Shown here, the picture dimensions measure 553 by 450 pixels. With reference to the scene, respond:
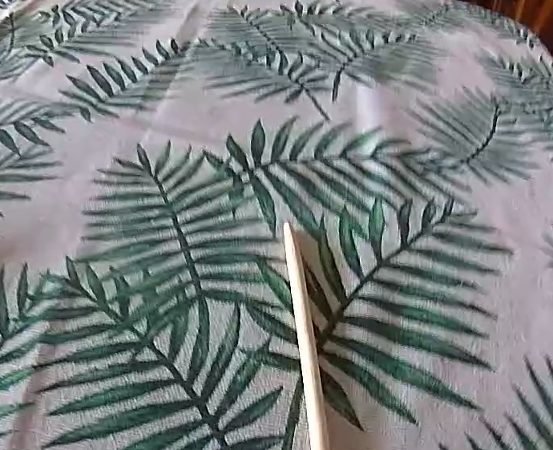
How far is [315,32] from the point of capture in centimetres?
35.0

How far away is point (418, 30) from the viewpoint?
382 mm

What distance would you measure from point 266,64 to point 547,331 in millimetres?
221

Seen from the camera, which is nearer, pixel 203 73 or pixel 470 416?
pixel 470 416

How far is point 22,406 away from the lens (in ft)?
0.45

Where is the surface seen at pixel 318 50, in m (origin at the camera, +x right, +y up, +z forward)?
(0.030, 0.122, 0.326)

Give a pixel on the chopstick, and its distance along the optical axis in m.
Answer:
(308,380), 0.149 m

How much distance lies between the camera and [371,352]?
0.16 m

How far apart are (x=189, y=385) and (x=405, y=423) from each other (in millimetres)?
70

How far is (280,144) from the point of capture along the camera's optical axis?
9.44 inches

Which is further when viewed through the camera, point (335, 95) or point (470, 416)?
point (335, 95)

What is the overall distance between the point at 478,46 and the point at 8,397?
412 mm

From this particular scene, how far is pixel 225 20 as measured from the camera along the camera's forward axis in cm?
35.8

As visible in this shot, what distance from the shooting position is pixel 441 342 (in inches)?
6.52

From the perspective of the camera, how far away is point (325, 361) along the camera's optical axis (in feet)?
0.51

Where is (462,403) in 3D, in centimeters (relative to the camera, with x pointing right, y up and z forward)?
(6.4, -5.6, 14.9)

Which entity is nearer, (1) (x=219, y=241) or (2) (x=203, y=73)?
(1) (x=219, y=241)

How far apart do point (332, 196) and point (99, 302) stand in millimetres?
106
